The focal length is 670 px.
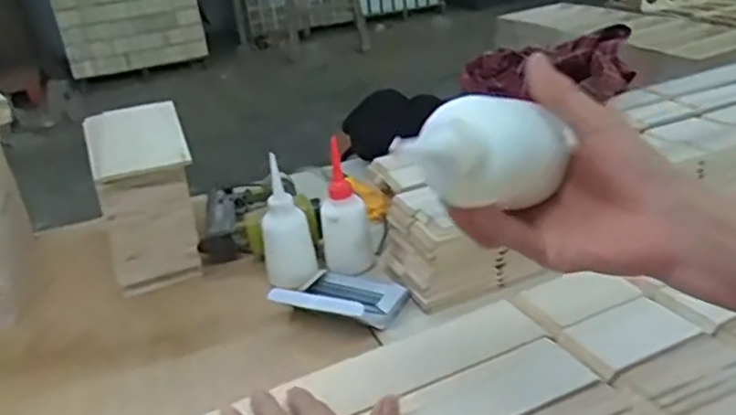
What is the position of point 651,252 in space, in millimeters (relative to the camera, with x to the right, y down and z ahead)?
(144, 23, 340)

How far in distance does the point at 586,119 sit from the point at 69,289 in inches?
28.21

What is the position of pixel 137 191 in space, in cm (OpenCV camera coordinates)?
(-27.2, -1.9, 78.7)

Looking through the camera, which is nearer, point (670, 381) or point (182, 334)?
point (670, 381)

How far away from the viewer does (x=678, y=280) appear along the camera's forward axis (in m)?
0.34

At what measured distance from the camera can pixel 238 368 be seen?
0.69 metres

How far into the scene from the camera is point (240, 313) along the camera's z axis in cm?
77.5

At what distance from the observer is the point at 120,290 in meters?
0.83

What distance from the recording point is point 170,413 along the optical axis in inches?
25.29

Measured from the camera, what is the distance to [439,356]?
49.3 centimetres

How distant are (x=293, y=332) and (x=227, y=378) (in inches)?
3.54

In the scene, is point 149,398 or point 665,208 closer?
point 665,208

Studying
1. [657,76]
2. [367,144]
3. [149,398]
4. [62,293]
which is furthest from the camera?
[657,76]

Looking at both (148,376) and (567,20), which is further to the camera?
(567,20)

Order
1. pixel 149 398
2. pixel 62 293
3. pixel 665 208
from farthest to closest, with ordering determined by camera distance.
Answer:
pixel 62 293 > pixel 149 398 > pixel 665 208

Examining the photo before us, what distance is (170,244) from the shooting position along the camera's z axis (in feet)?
2.75

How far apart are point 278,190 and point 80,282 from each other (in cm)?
29.6

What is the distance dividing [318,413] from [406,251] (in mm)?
366

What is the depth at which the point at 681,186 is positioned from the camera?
331 millimetres

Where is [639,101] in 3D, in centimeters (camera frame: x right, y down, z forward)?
(41.6, -16.2, 102.5)

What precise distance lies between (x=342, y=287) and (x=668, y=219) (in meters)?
0.51

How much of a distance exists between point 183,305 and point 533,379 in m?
0.47

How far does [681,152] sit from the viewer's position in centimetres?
85.7
